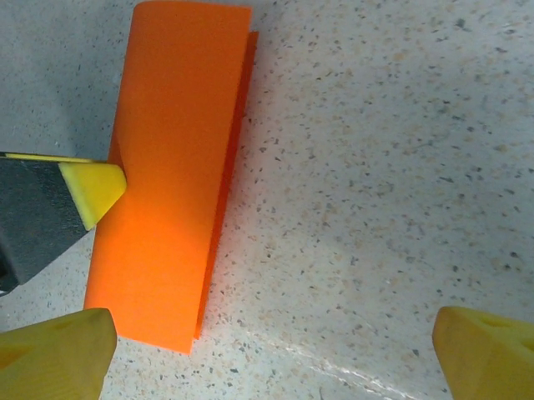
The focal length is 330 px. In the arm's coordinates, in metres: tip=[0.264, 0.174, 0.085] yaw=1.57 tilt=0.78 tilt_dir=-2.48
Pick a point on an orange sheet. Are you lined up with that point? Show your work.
Orange sheet: pixel (189, 53)
Where the gripper would land if lowered vertically: (354, 291)
Gap right in the image ≈ -0.071 m
Gap up in the image ≈ 0.126 m
Image right, in the arm's axes = (cos(yaw), sin(yaw)) = (cos(1.57), sin(1.57)) = (0.001, 1.000)
Image up, in the arm's axes = (-sin(yaw), cos(yaw)) = (-1.000, 0.001)
Move = gap right × image right + gap up × image up = -0.071 × (0.001, 1.000) + 0.126 × (-1.000, 0.001) = (-0.126, -0.071) m
New position = tip + move = (0.264, 0.174) + (-0.126, -0.071) = (0.138, 0.103) m
Length of the move = √((-0.126)² + (-0.071)²) = 0.145 m
Lined up (within 0.02 m)? 0.145 ≥ 0.02, so no
